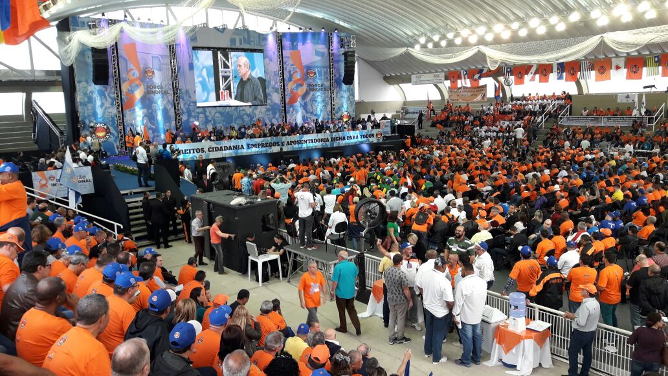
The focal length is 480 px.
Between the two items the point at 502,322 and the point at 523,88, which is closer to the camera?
the point at 502,322

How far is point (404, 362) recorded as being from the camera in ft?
15.4

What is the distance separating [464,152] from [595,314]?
46.5 ft

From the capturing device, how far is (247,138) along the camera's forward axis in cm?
2189

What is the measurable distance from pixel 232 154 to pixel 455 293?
1540cm

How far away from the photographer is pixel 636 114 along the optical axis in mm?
23203

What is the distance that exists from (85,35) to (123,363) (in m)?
18.9

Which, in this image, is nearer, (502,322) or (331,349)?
(331,349)

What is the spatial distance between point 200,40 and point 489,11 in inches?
587

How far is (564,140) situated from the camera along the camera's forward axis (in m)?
21.9

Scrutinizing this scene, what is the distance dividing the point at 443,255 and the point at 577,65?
1923 centimetres

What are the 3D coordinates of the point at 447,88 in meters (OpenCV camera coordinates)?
(9.05, -7.89, 37.94)

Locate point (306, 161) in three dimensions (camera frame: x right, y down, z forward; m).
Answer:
(-1.02, -0.98, 17.66)

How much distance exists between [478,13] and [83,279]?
24.0 m

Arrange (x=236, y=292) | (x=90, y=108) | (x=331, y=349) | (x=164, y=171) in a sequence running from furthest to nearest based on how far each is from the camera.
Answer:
(x=90, y=108) → (x=164, y=171) → (x=236, y=292) → (x=331, y=349)

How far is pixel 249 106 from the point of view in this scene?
1078 inches

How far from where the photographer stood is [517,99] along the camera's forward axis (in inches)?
1208

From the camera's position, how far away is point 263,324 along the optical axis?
5.12 m

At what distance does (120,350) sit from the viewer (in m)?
2.43

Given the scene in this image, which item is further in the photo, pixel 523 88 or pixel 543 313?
pixel 523 88

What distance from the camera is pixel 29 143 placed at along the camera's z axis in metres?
22.0

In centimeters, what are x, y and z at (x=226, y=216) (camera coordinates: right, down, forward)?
(-231, 61, 1027)

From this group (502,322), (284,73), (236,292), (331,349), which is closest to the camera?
(331,349)
